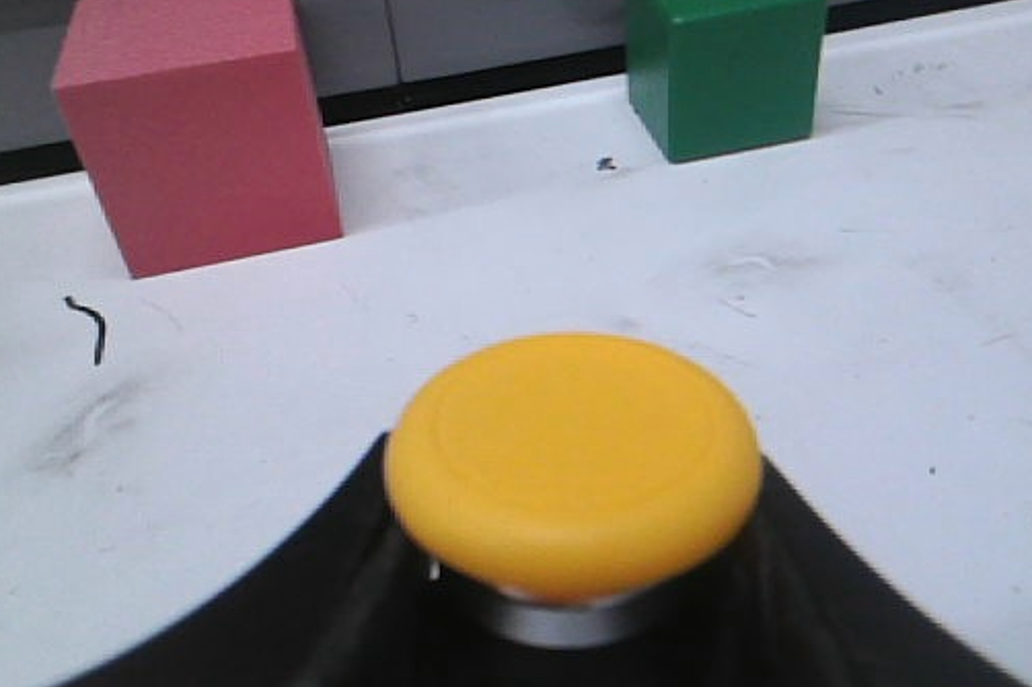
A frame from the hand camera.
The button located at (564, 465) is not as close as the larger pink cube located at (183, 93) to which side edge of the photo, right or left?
Left.
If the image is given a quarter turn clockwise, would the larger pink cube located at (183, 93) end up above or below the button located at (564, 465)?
Above.
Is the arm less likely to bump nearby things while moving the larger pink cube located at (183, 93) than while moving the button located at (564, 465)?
No.
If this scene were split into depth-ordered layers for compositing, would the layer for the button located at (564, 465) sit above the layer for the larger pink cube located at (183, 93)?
Yes.
